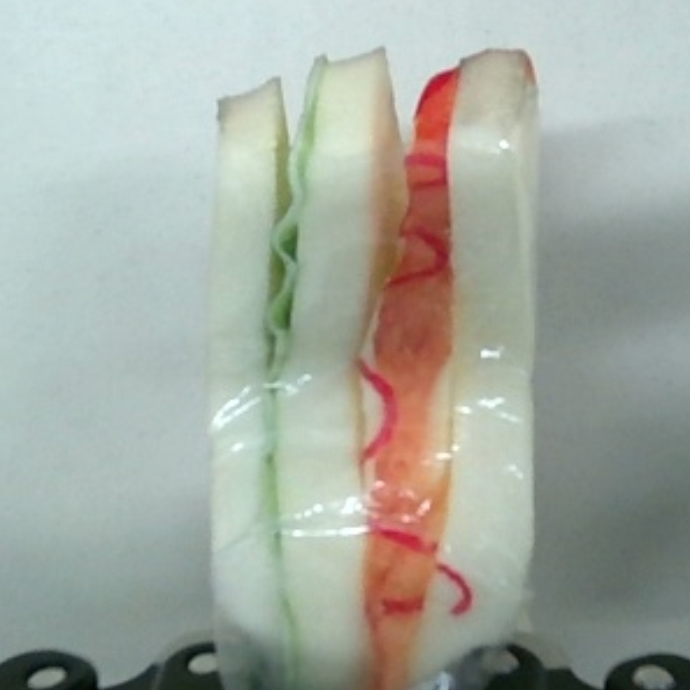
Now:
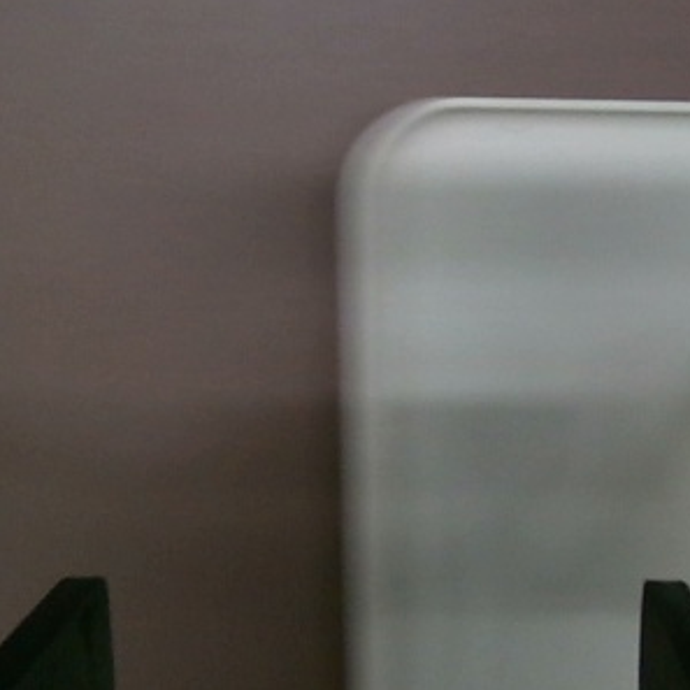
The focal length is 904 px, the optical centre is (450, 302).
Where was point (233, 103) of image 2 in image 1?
out of view
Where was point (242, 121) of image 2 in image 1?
out of view
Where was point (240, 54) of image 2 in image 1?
out of view
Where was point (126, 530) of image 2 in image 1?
out of view
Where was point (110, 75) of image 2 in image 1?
out of view
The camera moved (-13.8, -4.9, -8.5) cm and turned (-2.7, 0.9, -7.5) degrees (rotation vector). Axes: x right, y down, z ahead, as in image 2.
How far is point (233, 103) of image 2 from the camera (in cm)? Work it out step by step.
Match in image 1: out of view, so can't triangulate
Estimated depth: about 29.6 cm
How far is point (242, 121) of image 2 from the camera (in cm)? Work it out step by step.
Match in image 1: out of view, so can't triangulate
Estimated depth: about 29.8 cm
